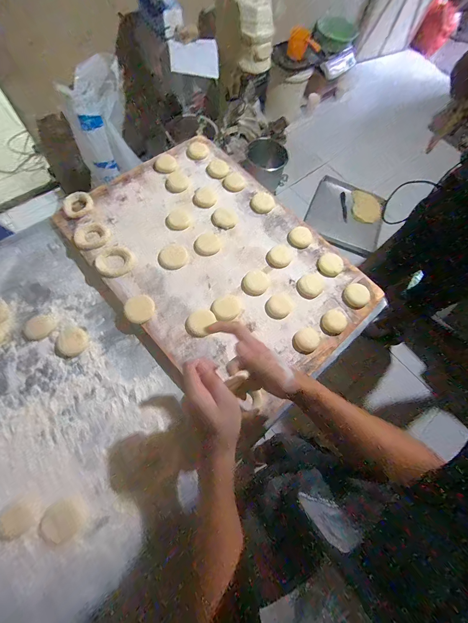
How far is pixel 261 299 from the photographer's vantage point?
1.740 ft

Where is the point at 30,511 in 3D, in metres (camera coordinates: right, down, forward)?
(-0.313, 0.309, 0.408)

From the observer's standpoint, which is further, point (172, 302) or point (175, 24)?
point (175, 24)

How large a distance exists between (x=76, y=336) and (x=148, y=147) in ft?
5.347

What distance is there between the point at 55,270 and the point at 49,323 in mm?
124

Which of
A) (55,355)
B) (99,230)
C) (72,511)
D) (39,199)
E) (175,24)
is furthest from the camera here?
(39,199)

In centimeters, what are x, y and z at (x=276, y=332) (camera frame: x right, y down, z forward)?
(8.2, 4.1, 51.6)

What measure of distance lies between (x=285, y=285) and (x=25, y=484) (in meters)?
0.564

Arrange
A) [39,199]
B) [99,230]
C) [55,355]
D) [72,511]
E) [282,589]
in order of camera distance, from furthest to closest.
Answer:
[39,199]
[99,230]
[55,355]
[72,511]
[282,589]

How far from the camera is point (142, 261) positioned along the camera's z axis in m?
0.550

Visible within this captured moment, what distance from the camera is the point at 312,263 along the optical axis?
1.916 ft

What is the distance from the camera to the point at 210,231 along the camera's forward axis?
58.9 cm

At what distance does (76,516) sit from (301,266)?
595mm

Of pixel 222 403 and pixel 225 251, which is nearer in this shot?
pixel 222 403

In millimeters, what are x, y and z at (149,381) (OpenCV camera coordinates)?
(-156, 131, 491)

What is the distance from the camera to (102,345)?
50.9 cm

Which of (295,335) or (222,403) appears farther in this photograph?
(295,335)

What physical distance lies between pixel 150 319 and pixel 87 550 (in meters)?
0.364

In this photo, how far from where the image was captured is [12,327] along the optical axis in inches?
20.05

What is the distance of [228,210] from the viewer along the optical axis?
61.5 cm

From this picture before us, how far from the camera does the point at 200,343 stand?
499 millimetres

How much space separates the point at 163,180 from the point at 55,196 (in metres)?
1.799

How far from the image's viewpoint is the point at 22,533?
0.399 metres
